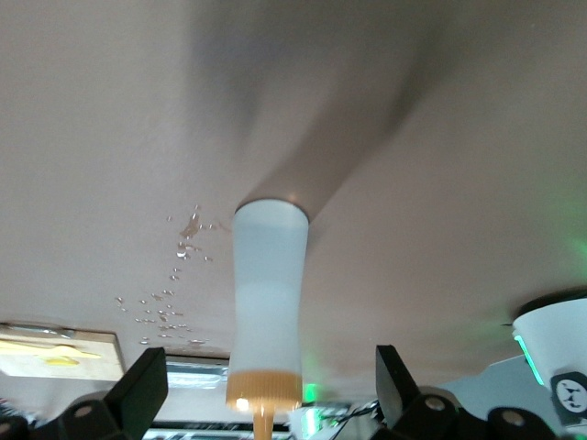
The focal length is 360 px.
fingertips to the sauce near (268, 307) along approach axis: 10 cm
